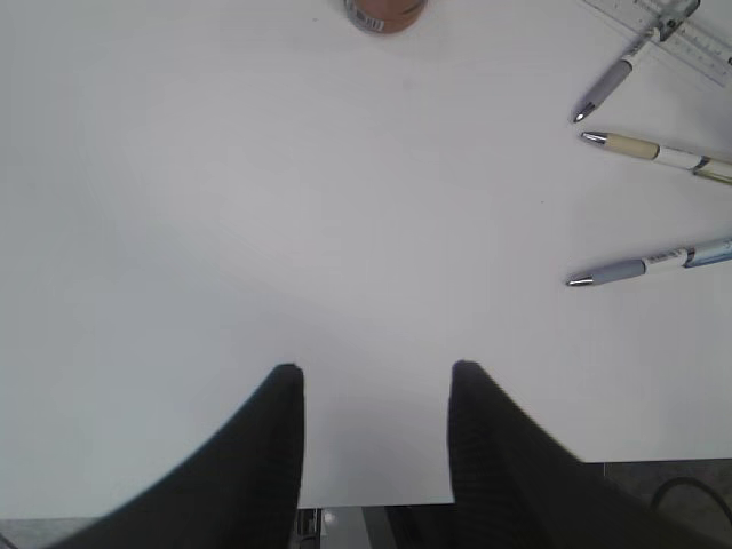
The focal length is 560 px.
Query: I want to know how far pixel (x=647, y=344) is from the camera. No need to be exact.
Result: 41 centimeters.
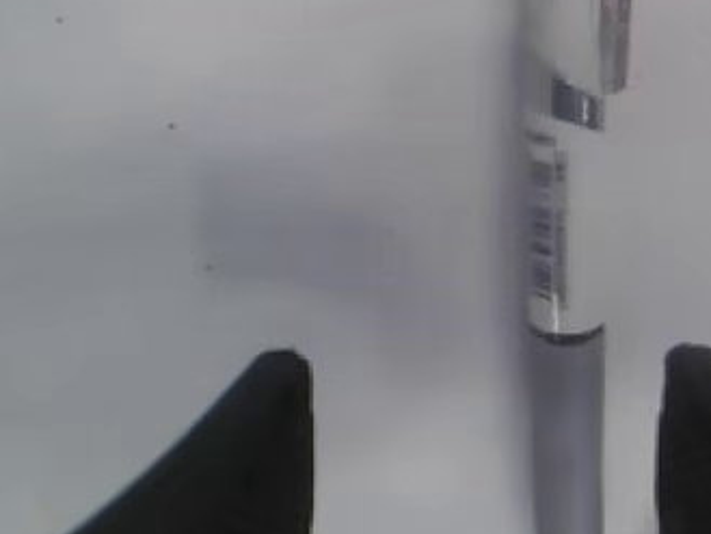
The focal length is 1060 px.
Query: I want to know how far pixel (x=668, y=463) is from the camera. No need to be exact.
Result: 11 centimeters.
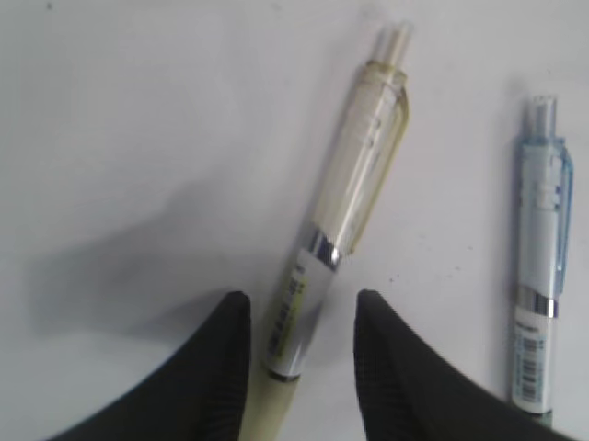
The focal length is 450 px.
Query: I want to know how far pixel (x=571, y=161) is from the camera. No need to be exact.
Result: 13 centimeters.
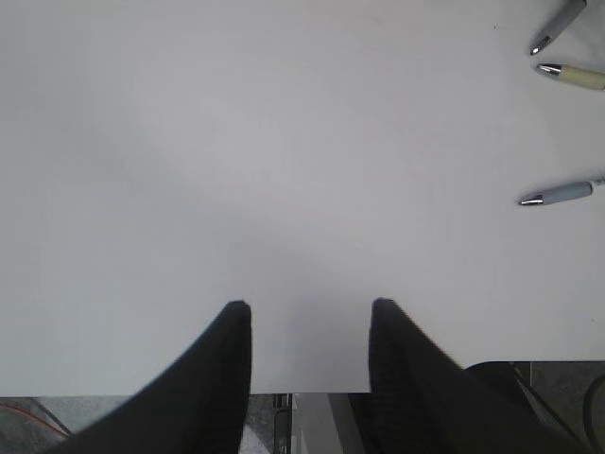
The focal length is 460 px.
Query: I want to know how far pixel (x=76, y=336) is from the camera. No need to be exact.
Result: 35 centimeters.
